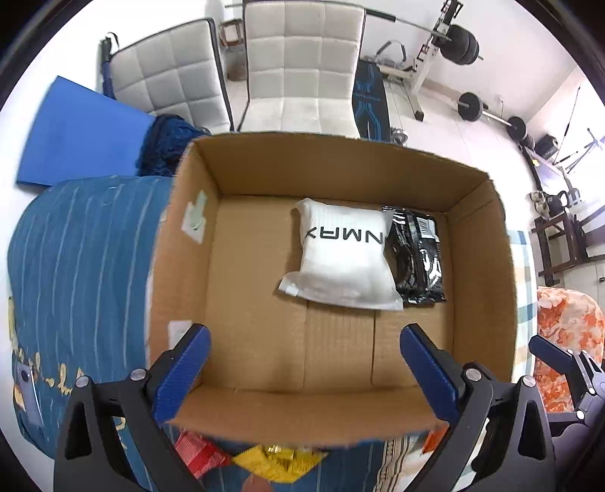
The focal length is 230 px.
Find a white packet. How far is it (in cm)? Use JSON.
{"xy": [344, 254], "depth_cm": 22.7}
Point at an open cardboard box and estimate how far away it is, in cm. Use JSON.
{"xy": [484, 273], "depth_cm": 20.2}
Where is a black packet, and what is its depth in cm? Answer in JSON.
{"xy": [418, 254], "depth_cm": 24.9}
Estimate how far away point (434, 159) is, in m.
0.196
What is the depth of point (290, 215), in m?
0.286
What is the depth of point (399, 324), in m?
0.258
